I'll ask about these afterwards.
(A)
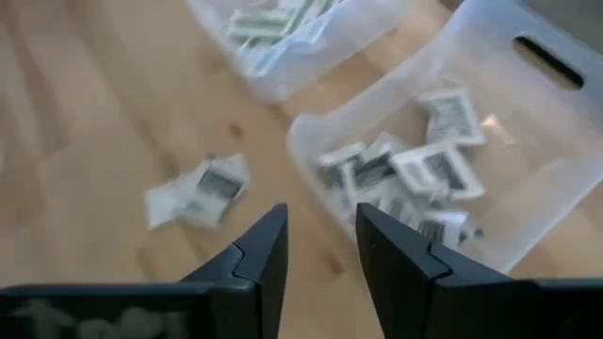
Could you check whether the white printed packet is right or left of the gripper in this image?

Right

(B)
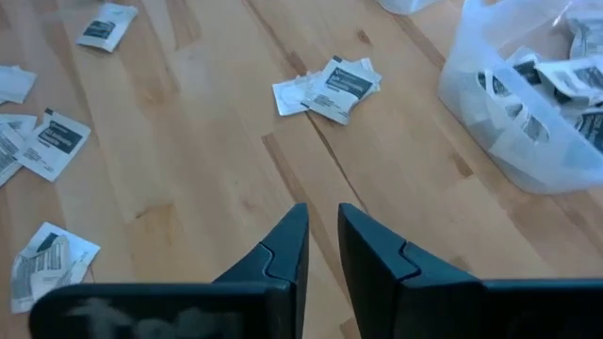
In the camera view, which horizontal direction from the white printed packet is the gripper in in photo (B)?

Right

